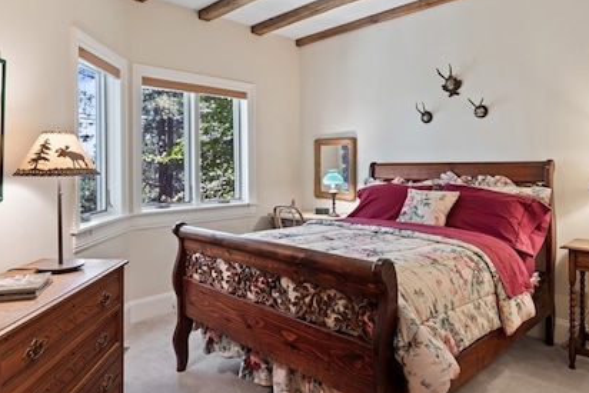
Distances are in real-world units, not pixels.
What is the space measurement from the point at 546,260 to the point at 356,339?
2.13m

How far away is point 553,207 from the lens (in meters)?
3.30

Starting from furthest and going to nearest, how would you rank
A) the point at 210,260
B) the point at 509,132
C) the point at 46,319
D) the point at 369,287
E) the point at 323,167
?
1. the point at 323,167
2. the point at 509,132
3. the point at 210,260
4. the point at 369,287
5. the point at 46,319

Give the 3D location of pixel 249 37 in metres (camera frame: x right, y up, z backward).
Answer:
(-0.50, 1.72, -4.46)

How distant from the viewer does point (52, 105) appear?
2.39 metres

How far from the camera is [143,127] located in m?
3.74

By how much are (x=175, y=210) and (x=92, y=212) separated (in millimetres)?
855

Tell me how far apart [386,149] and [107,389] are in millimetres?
3185

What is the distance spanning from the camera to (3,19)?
191 centimetres

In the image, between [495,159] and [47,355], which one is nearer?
[47,355]

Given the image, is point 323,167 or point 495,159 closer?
point 495,159

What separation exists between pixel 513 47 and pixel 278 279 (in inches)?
107

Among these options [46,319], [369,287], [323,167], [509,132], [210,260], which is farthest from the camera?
[323,167]

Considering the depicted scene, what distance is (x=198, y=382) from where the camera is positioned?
2611 mm

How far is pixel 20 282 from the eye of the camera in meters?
1.62

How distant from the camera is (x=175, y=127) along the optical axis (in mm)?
4043

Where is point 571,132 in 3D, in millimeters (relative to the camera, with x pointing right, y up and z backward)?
(1999, 479, -3205)

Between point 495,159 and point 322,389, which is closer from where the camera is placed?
point 322,389

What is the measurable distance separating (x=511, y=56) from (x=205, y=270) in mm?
2891

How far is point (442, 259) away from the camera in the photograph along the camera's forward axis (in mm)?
2310

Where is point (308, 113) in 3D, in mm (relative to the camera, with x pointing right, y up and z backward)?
(146, 985, -4960)

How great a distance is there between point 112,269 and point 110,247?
129 cm

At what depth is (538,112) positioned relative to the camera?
334 cm
